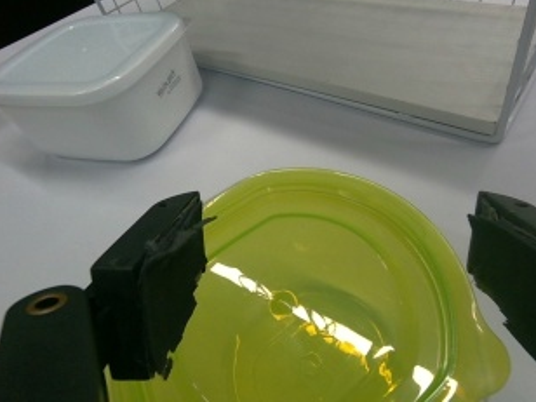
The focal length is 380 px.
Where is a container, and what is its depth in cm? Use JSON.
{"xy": [98, 89], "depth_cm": 22.1}
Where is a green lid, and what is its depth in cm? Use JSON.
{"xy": [336, 319], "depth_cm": 14.8}
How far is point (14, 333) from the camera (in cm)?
5.5
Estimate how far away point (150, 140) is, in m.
0.263
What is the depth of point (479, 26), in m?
0.285
